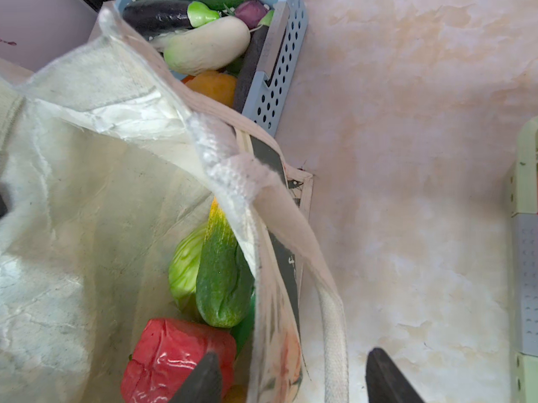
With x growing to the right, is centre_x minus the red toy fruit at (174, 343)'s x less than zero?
no
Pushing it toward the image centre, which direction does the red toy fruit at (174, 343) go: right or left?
right
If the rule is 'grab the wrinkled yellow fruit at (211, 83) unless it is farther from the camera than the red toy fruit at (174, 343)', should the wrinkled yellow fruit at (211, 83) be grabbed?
no
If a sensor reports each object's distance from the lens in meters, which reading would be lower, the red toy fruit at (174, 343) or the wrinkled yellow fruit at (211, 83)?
the red toy fruit
